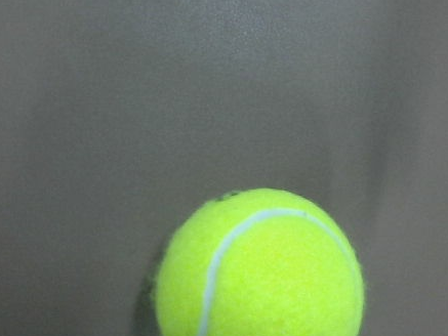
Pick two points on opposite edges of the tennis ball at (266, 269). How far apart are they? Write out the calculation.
Physical size ~ 6.6 cm
Opposite edges: (159, 269), (360, 269)
Apparent size = 360 - 159 = 201 px
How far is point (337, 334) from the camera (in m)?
0.140
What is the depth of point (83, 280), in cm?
18.4
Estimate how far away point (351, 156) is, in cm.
21.1
